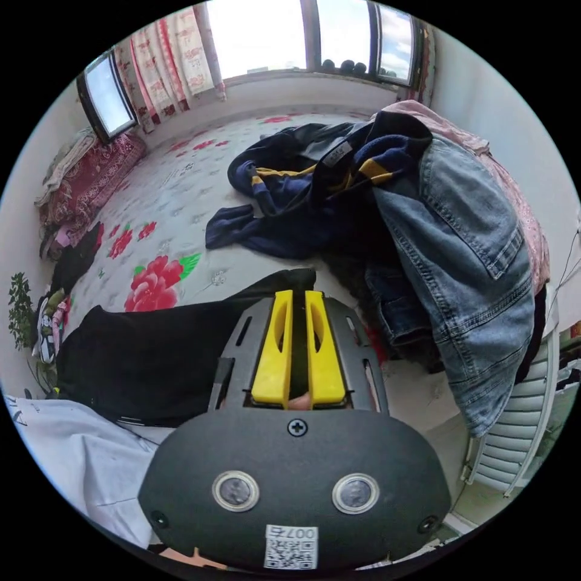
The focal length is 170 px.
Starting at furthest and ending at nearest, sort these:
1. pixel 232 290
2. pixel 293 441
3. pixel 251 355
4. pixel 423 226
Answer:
pixel 232 290, pixel 423 226, pixel 251 355, pixel 293 441

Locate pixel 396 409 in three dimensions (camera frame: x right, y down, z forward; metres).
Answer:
(0.183, 0.196, 0.226)

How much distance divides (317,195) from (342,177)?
0.06m

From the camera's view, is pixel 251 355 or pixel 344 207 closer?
pixel 251 355

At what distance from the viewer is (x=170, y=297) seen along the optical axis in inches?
12.98

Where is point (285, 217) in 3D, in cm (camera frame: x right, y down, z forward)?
(-1.3, -15.7, 31.5)

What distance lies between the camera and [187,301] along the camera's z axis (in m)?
0.32

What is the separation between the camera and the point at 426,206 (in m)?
0.14

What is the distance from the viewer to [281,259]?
1.132 ft

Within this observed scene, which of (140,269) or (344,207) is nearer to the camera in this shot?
(344,207)

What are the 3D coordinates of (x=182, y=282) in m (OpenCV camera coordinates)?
(-0.250, -0.032, 0.341)

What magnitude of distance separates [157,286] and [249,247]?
256mm

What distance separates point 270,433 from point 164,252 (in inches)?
20.23

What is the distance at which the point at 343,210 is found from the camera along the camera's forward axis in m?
0.25

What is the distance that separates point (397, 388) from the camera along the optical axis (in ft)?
0.79

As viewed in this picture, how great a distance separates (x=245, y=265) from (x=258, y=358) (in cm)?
29.8

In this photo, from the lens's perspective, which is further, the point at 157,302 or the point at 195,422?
the point at 157,302

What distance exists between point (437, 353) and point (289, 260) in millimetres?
305

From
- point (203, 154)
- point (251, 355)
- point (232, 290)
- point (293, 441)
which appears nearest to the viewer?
point (293, 441)

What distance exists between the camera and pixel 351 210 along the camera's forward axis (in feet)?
0.80

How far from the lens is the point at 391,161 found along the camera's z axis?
0.491 ft

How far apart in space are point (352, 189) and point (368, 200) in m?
0.04

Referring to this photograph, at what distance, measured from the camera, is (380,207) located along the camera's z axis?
0.18 meters
